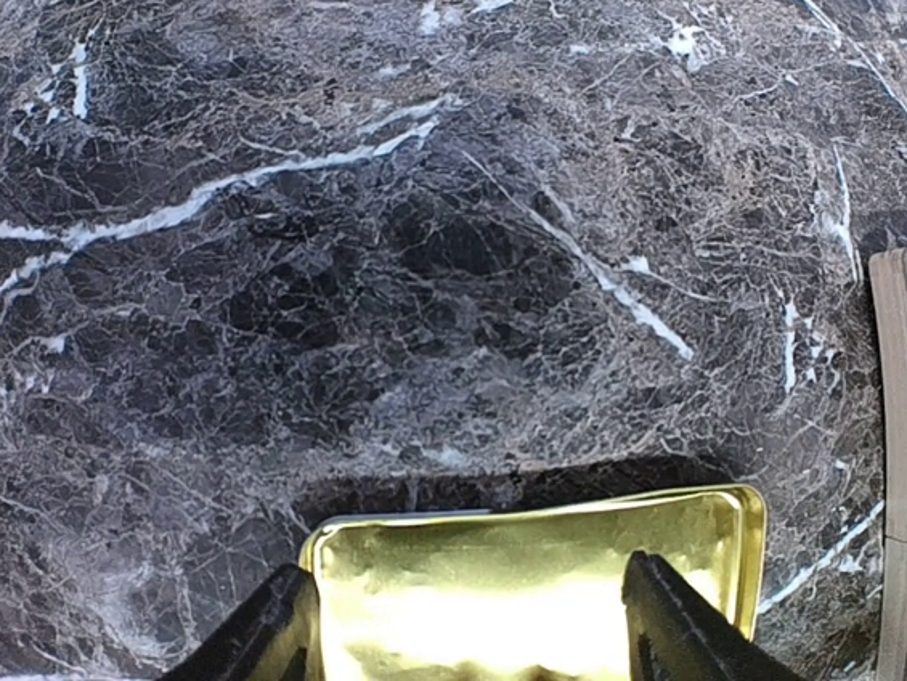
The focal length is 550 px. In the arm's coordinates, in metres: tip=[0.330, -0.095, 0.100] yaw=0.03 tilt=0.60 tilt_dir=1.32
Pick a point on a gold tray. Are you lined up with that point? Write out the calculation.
Gold tray: at (467, 596)
Spot straight below the gripper: (423, 497)
Offset right in the picture ≈ 0.015 m
Offset up in the picture ≈ -0.037 m
Picture right, in the arm's axes = (cos(yaw), sin(yaw)) = (cos(0.03), sin(0.03)) = (1.000, 0.030)
Picture up, in the arm's axes = (-sin(yaw), cos(yaw)) = (-0.030, 1.000)
Move = offset right · picture right + offset up · picture up = 0.015 · (1.000, 0.030) + (-0.037) · (-0.030, 1.000) = (0.016, -0.037) m
New position = tip + move = (0.330, -0.095) + (0.016, -0.037) = (0.346, -0.132) m
Distance to move = √(0.016² + (-0.037)²) = 0.040 m
Lined up (within 0.02 m)? 0.040 ≥ 0.02, so no
